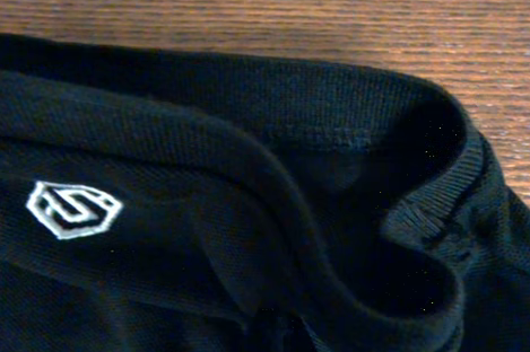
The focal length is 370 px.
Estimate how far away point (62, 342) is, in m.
0.098
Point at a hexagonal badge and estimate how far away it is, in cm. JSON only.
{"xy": [72, 208], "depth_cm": 8.8}
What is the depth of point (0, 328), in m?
0.098
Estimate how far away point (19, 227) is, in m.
0.090
